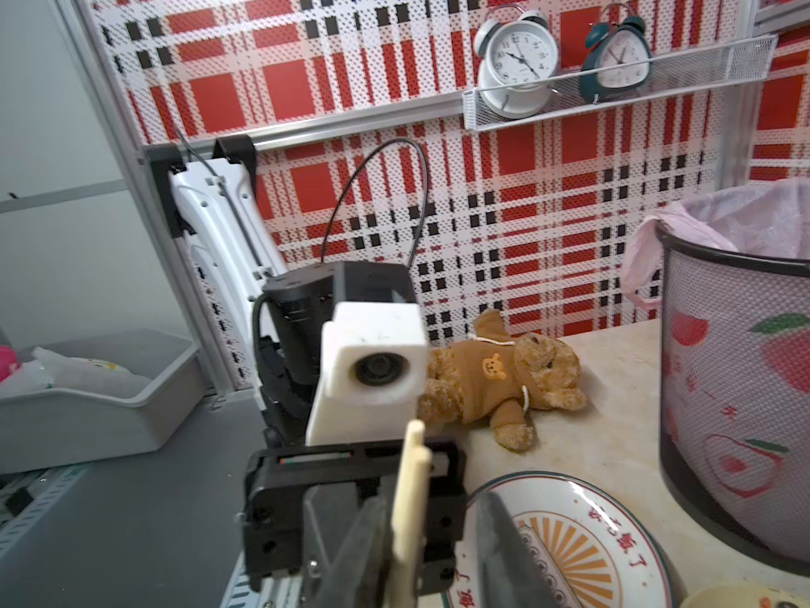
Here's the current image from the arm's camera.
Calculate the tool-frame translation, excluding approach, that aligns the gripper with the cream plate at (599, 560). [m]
right by 0.161 metres, down by 0.258 metres
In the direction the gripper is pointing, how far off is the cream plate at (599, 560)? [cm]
around 15.4 centimetres
